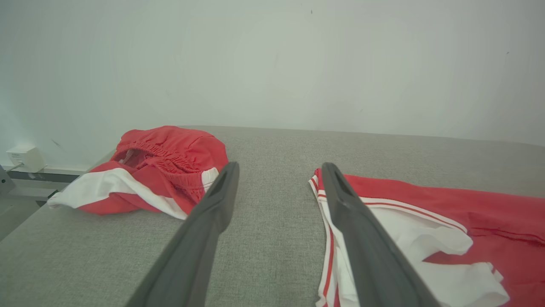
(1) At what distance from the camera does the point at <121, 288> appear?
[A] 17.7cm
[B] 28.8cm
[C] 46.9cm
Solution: A
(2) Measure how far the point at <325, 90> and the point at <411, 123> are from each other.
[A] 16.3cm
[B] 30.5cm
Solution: B
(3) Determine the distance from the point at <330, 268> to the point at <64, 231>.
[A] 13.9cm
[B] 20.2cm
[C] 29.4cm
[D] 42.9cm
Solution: C
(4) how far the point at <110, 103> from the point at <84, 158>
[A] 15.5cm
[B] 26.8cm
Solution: B
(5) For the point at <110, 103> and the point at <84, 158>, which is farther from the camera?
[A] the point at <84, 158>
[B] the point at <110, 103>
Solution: A
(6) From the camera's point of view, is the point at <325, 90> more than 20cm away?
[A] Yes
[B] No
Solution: A
